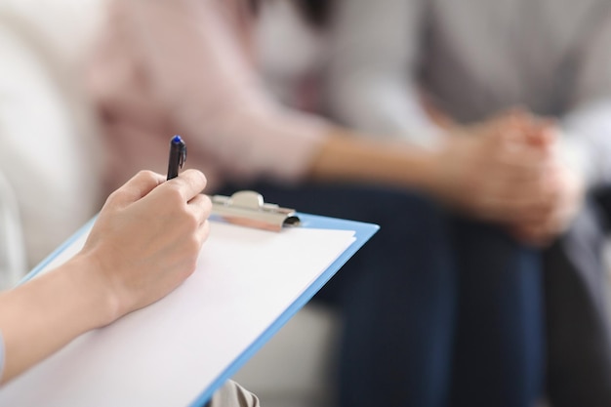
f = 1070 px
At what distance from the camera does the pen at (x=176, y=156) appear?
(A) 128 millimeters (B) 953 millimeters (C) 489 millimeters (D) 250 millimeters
B
